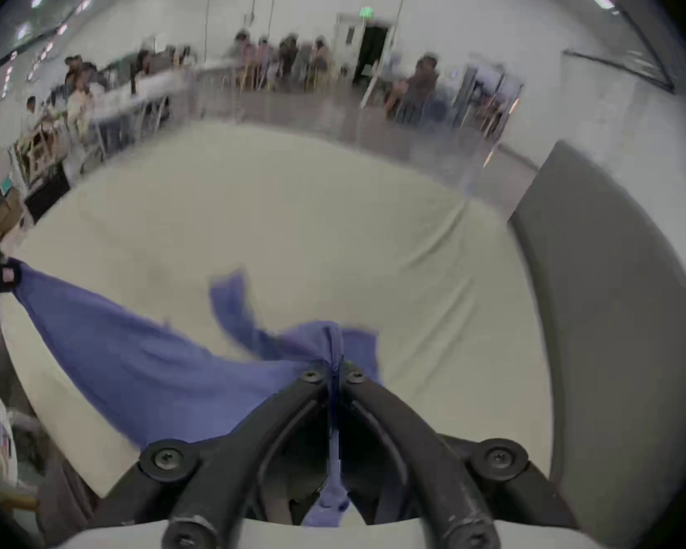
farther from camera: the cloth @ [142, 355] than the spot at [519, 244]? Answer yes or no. No.
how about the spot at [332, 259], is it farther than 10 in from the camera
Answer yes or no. Yes.
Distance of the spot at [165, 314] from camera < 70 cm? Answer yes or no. Yes.
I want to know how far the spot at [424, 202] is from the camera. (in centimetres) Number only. 89.0
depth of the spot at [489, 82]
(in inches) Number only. 155.6
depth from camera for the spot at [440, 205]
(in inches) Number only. 35.8
